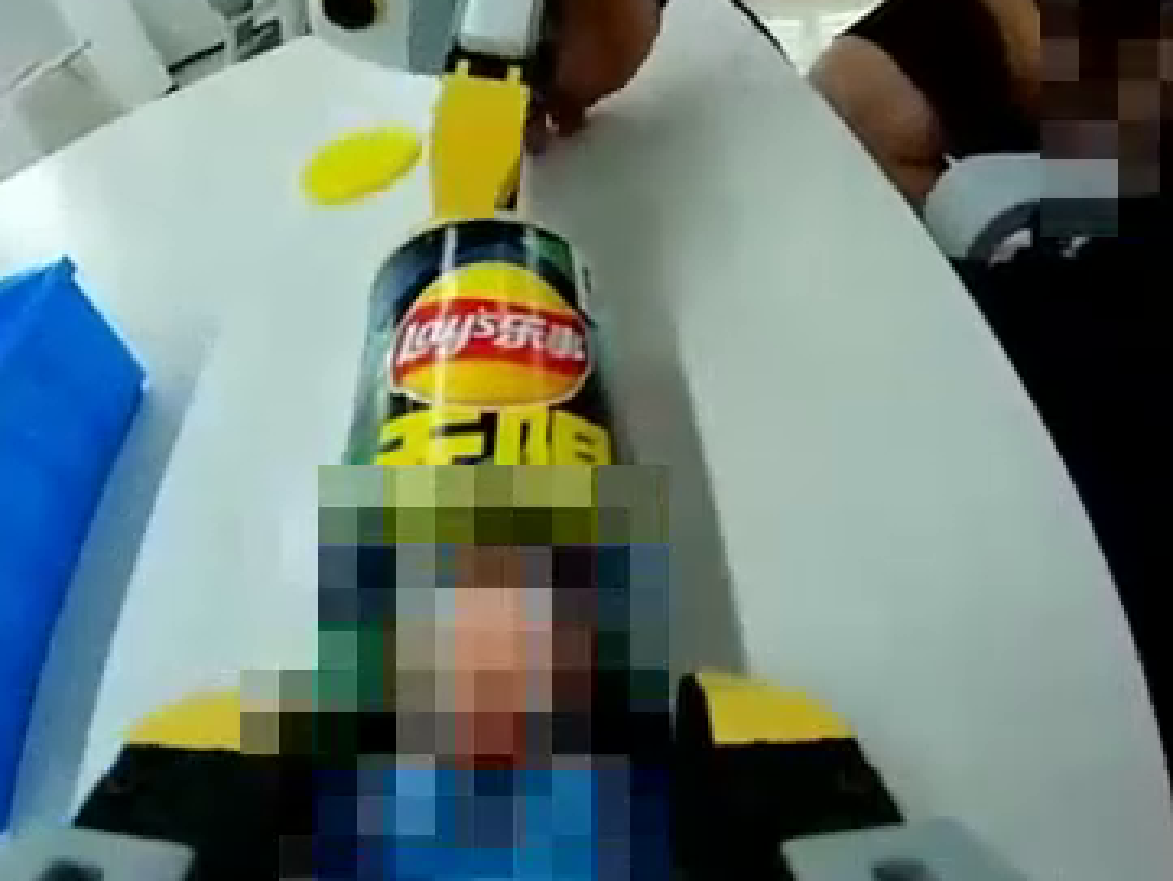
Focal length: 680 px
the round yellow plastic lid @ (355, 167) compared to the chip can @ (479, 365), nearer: chip can
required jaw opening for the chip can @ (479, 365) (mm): 51
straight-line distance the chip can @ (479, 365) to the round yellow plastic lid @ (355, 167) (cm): 27.8
